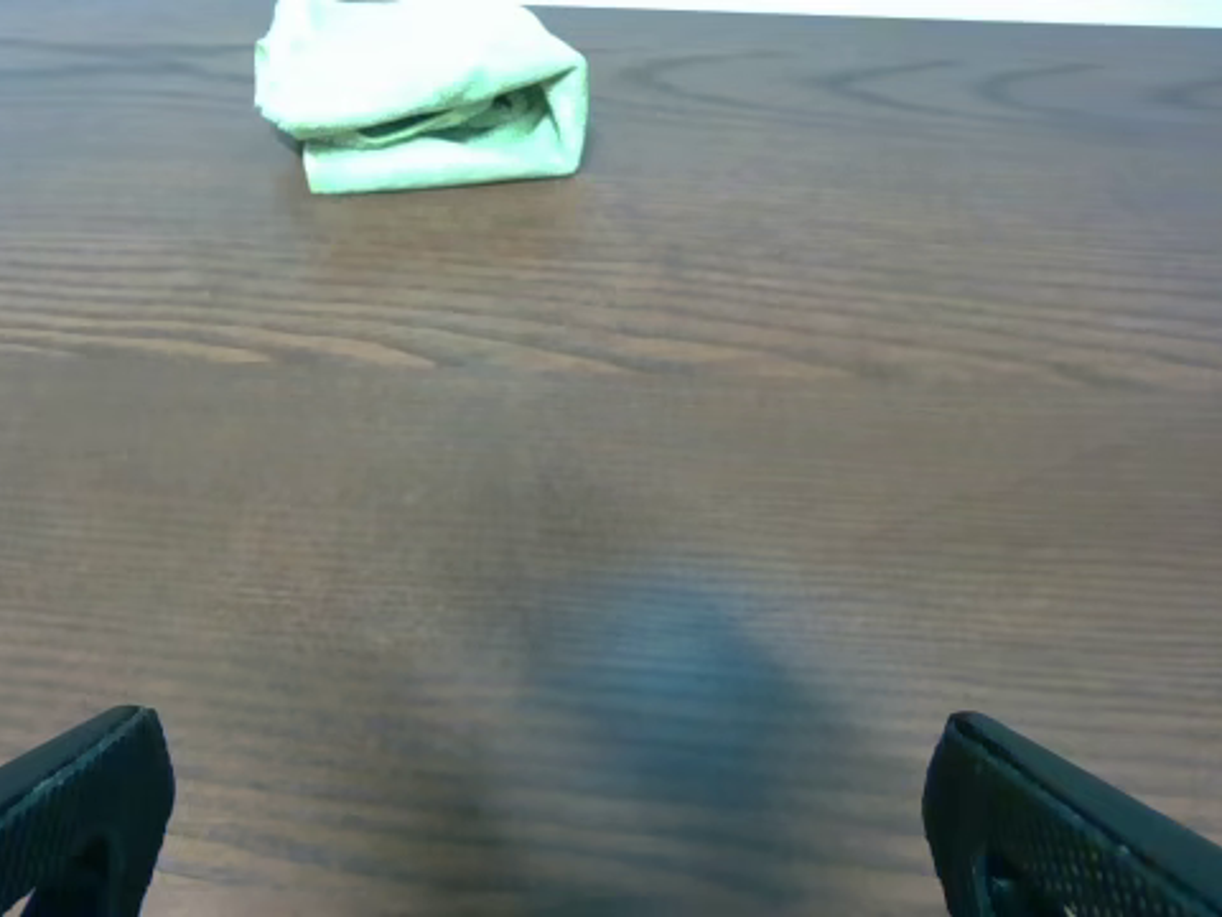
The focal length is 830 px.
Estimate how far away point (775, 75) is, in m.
0.49
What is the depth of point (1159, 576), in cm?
25.8
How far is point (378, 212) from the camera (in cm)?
37.9
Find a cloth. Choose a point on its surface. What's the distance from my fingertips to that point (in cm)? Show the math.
Where the fingertips would meet: at (532, 753), depth ≈ 9.5 cm
Cloth: at (423, 90), depth ≈ 36.1 cm
Ahead = object depth − fingertip depth = 36.1 − 9.5 = 26.6 cm
Right of the fingertips ≈ -5.0 cm
Down from the fingertips ≈ -19.6 cm
Total distance = √(ahead² + right² + down²) = √(26.6² + (-5.0)² + (-19.6)²) = 33.4 cm
